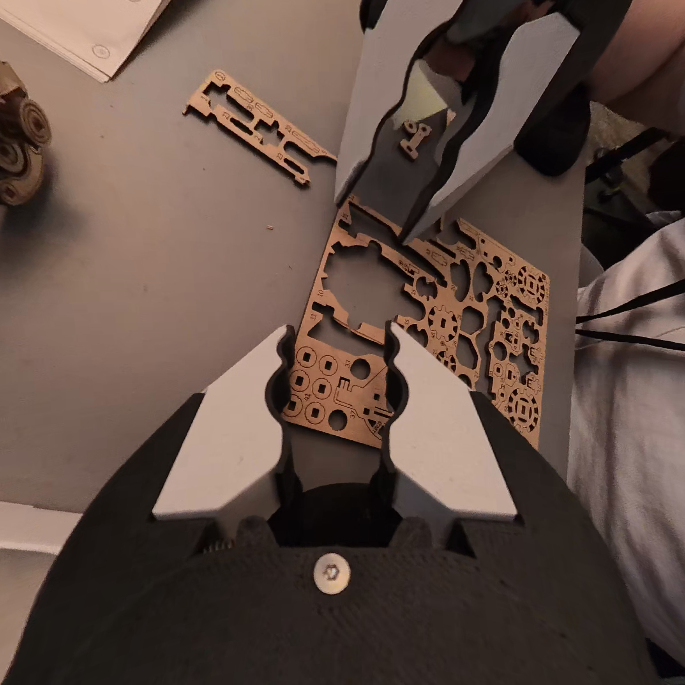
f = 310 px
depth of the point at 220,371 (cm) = 13.9
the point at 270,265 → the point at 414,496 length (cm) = 12.8
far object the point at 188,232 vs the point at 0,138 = point at 188,232
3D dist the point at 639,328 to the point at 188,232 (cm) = 31.3
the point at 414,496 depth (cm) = 6.6
